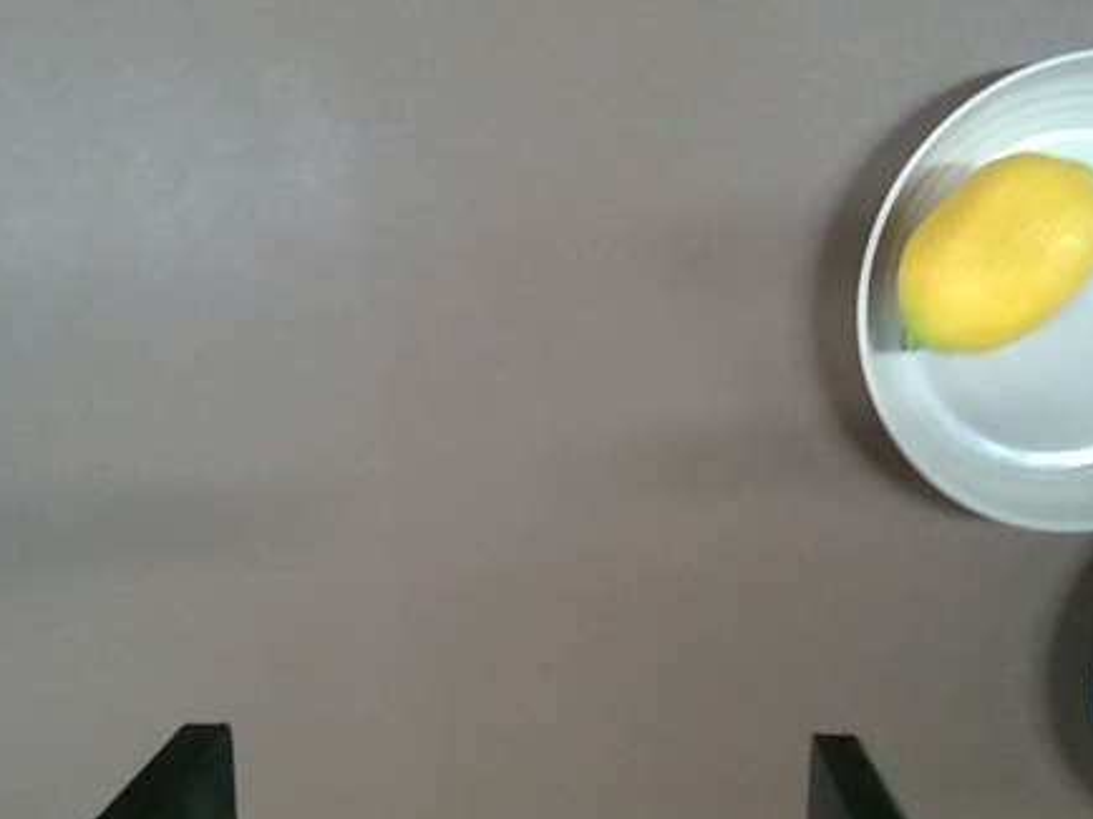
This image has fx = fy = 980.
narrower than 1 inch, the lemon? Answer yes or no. No
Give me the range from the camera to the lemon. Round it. 14 inches
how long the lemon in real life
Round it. 4 inches
